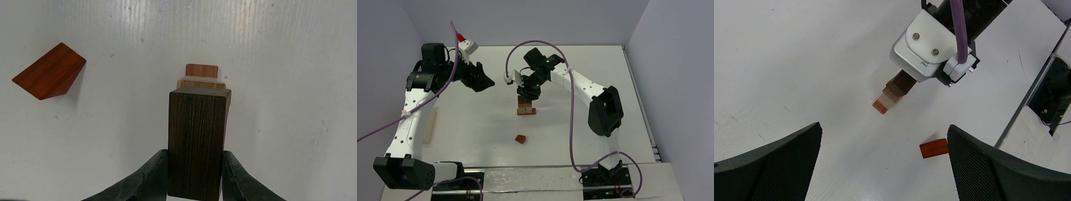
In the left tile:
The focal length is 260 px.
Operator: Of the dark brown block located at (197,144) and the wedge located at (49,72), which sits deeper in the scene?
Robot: the wedge
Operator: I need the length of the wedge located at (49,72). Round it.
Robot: 2 inches
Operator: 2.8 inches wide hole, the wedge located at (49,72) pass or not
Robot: yes
